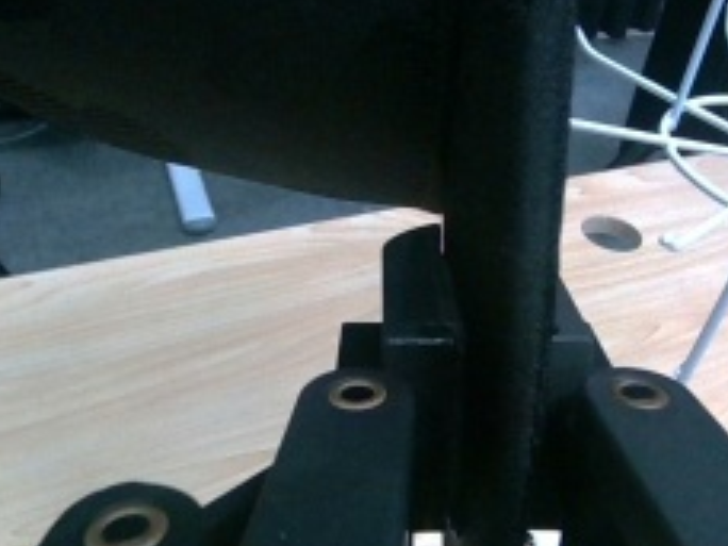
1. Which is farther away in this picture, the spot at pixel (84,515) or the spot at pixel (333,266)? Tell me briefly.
It's the spot at pixel (333,266).
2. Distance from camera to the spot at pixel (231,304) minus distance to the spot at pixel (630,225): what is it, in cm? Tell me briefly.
Estimated -10.9 cm.
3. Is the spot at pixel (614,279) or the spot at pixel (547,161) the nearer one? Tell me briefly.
That's the spot at pixel (547,161).
